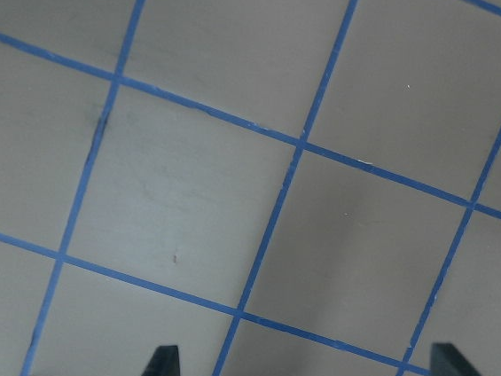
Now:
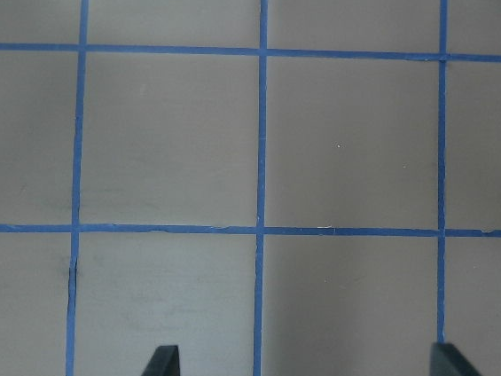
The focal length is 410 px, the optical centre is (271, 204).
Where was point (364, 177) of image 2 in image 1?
[421, 127]
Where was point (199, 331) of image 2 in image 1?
[211, 221]
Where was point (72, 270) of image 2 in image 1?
[102, 120]
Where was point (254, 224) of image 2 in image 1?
[298, 136]
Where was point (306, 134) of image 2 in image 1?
[380, 62]
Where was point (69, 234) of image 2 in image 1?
[108, 82]
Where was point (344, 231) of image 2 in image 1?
[382, 172]
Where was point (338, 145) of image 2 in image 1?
[407, 85]
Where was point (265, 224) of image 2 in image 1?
[308, 140]
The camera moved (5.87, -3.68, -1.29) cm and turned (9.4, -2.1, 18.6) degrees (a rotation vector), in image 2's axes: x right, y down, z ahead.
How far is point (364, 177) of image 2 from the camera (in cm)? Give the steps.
Same point in image 1: (421, 127)
Lens distortion: small
With the camera's turn undone = (421, 127) rotated by (-9.4, 2.1, -18.6) degrees = (412, 148)
Disparity in x = 412 - 364 = 48 px
Pixels from centre = 412 - 271 = 141 px
Depth = (focal length * move right - pixels from centre * move ahead) / disparity = (410 * 5.87 - 141 * (-1.29)) / 48 = (2406.7 - (-181.89)) / 48 = 2588.59 / 48 = 53.9 cm
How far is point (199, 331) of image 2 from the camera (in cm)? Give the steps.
Same point in image 1: (211, 221)
Lens distortion: small
With the camera's turn undone = (211, 221) rotated by (-9.4, 2.1, -18.6) degrees = (244, 304)
Disparity in x = 244 - 199 = 45 px
Pixels from centre = 244 - 271 = -27 px
Depth = (focal length * move right - pixels from centre * move ahead) / disparity = (410 * 5.87 - (-27) * (-1.29)) / 45 = (2406.7 - 34.83) / 45 = 2371.87 / 45 = 52.7 cm
